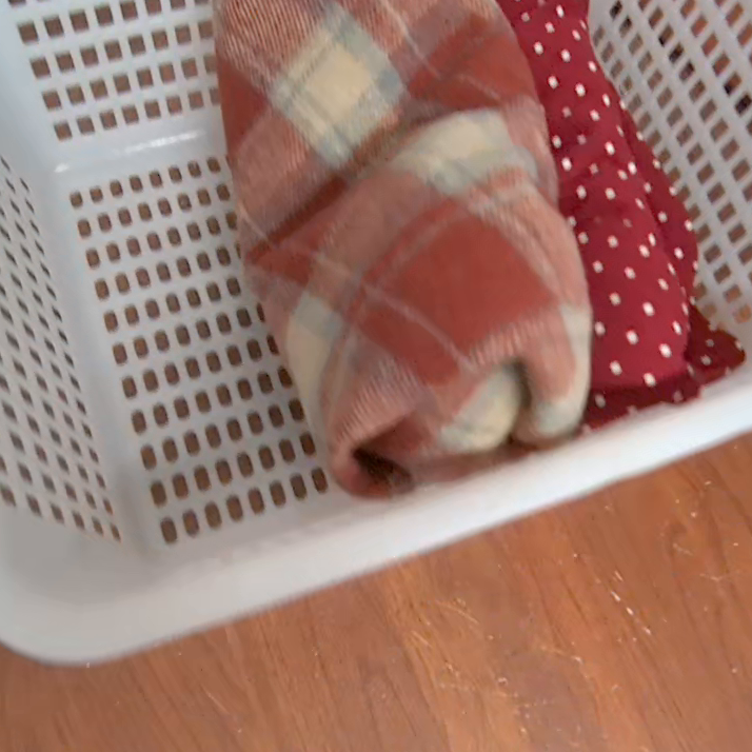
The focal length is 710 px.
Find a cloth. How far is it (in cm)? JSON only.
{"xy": [409, 240], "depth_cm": 22.3}
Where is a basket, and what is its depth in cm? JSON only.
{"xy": [114, 455], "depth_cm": 30.3}
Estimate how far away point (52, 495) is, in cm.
24.5
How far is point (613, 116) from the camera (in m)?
0.328
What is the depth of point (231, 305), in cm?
33.3
